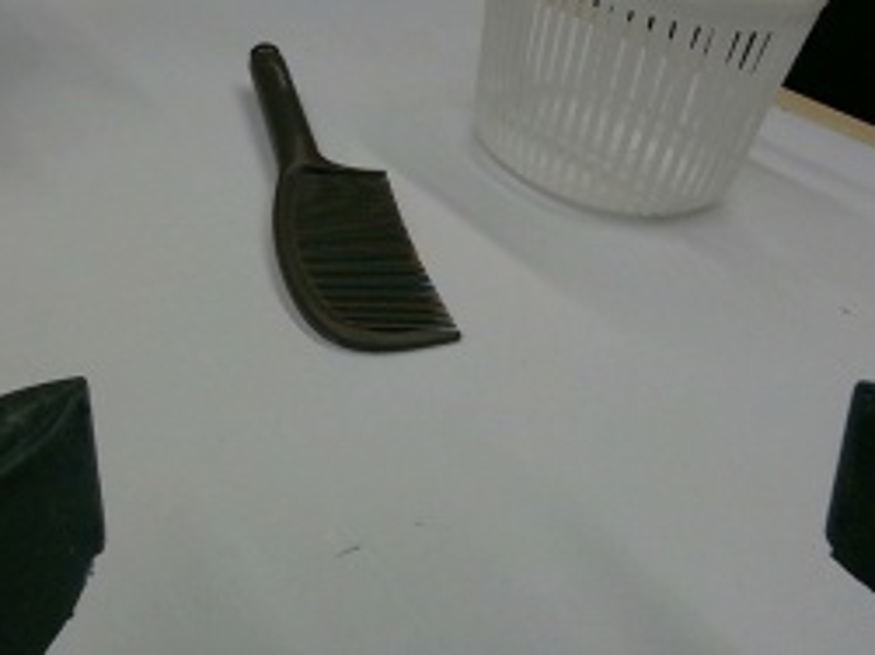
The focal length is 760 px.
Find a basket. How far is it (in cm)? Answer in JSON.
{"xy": [643, 33], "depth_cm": 27.4}
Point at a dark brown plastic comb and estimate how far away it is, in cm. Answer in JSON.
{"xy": [360, 290], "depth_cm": 26.1}
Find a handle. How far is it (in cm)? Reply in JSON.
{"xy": [291, 134], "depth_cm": 32.9}
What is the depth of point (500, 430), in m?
0.22
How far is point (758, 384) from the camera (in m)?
0.25
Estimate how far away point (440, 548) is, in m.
0.19
